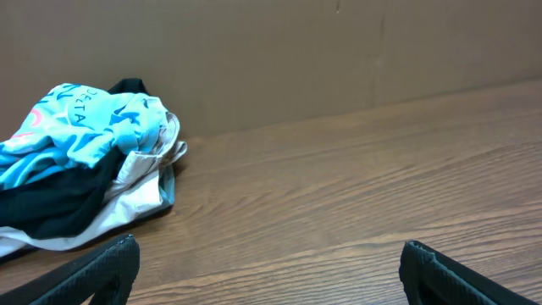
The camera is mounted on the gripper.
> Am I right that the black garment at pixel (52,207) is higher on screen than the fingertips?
Yes.
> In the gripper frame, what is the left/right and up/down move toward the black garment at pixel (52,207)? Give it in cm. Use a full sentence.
It's 25.2 cm to the left and 12.0 cm down in the gripper's frame.
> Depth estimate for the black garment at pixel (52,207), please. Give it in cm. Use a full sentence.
Seen from the camera, the black garment at pixel (52,207) lies at a depth of 31.1 cm.
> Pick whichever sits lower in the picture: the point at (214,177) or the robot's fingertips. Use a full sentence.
The robot's fingertips are lower in the picture.
